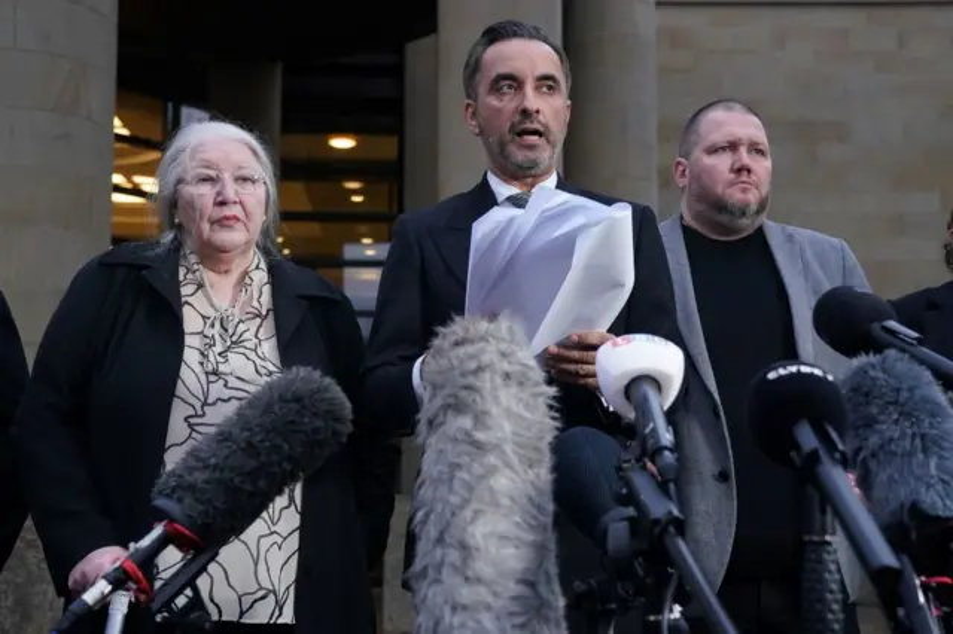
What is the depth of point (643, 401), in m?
2.832
